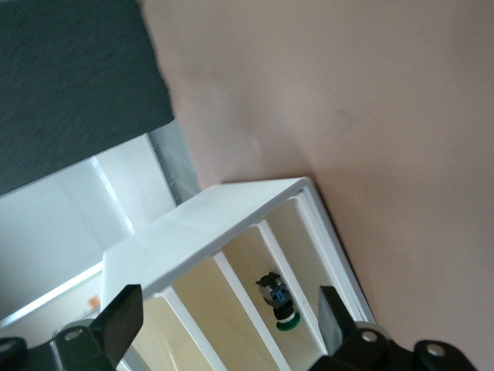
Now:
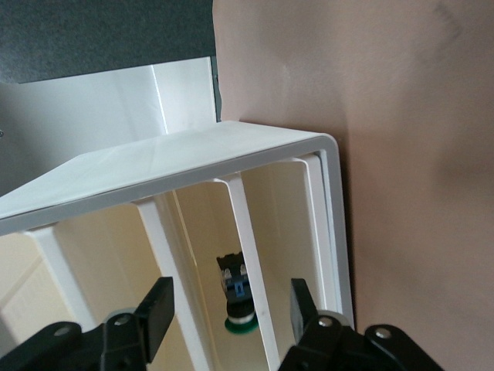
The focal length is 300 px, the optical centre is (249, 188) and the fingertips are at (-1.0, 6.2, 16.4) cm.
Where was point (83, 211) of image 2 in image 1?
[188, 269]
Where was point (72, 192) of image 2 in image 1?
[170, 263]
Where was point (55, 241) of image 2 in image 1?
[176, 294]
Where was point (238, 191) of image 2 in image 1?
[266, 228]
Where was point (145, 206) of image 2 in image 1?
[217, 255]
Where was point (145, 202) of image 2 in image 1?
[216, 252]
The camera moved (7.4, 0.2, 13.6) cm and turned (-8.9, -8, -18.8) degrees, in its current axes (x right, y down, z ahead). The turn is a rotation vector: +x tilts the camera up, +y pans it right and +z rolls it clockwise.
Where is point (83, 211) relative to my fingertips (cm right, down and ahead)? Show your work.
In image 1: (188, 269)
Lens distortion: small
Corrected for the turn = (188, 269) rotated by (8.9, 8, 18.8) degrees = (217, 204)
Disparity in x = 217 − 83 = 134 px
Pixels from centre = 217 − 249 = -32 px
Depth = (focal length × move right − pixels from centre × move ahead) ÷ disparity = (300 × 7.4 − (-32) × 13.6) ÷ 134 = (2220 − (-435.2)) ÷ 134 = 2655.2 ÷ 134 = 19.8 cm
Right of the camera = (x − centre x) × depth ÷ focal length = (83 − 249) × 19.8 ÷ 300 = -11.0 cm
Down from the camera = (y − centre y) × depth ÷ focal length = (211 − 188) × 19.8 ÷ 300 = 1.5 cm
From the fingertips = (right, down, depth) − fingertips = (-11.0, 1.5, 19.8) − (-1.0, 6.2, 16.4) = (-10.0, -4.7, 3.4) cm
Would closing now pinch that exact spot? no
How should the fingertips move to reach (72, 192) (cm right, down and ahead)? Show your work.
In image 1: (170, 263)
Lens distortion: small
Corrected for the turn = (170, 263) rotated by (8.9, 8, 18.8) degrees = (203, 193)
Disparity in x = 203 − 72 = 131 px
Pixels from centre = 203 − 249 = -46 px
Depth = (focal length × move right − pixels from centre × move ahead) ÷ disparity = (300 × 7.4 − (-46) × 13.6) ÷ 131 = (2220 − (-625.6)) ÷ 131 = 2845.6 ÷ 131 = 21.7 cm
Right of the camera = (x − centre x) × depth ÷ focal length = (72 − 249) × 21.7 ÷ 300 = -12.8 cm
Down from the camera = (y − centre y) × depth ÷ focal length = (192 − 188) × 21.7 ÷ 300 = 0.3 cm
From the fingertips = (right, down, depth) − fingertips = (-12.8, 0.3, 21.7) − (-1.0, 6.2, 16.4) = (-11.8, -5.9, 5.3) cm
Would closing now pinch that exact spot? no
